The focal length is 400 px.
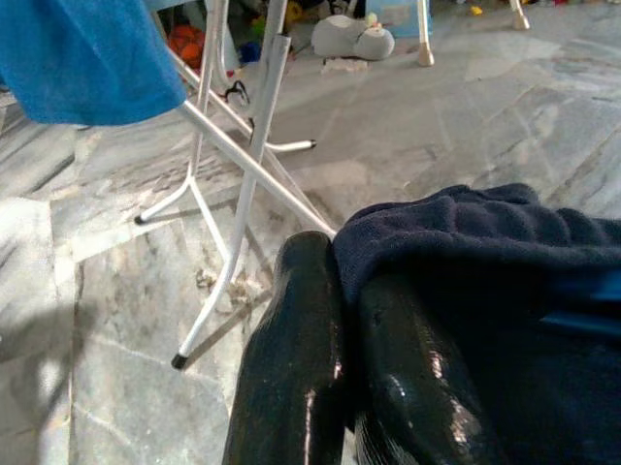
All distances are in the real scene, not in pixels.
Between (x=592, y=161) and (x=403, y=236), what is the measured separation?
4.278 ft

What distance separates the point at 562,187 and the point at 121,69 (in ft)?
3.69

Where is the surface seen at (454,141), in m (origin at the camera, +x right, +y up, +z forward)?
(0.441, 0.284, 1.229)

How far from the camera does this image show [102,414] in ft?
2.58

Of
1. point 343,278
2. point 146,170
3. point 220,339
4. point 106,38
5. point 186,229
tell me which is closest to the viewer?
point 343,278

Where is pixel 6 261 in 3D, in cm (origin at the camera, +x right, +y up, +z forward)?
(-86.9, -8.2, 110.0)

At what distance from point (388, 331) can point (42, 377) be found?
1.05 meters

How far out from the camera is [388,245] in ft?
0.24

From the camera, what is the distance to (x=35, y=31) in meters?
0.23

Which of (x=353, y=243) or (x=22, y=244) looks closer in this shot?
(x=353, y=243)

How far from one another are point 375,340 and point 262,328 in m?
0.02

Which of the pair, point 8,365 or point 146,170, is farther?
point 146,170

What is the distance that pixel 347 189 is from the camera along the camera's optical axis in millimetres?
1137

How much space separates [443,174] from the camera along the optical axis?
44.59 inches

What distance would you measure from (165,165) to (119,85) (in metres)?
1.12

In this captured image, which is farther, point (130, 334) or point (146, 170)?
point (146, 170)

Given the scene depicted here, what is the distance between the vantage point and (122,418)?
0.78 metres

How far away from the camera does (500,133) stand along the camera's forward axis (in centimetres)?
123.5

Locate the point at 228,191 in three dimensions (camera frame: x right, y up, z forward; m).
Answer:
(-0.261, 0.124, 1.193)

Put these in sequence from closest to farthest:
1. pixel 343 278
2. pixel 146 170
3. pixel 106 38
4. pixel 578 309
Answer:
1. pixel 343 278
2. pixel 578 309
3. pixel 106 38
4. pixel 146 170

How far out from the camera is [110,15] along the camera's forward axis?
0.24m

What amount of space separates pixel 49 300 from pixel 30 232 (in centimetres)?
30.7

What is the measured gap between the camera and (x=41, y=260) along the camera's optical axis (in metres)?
1.09
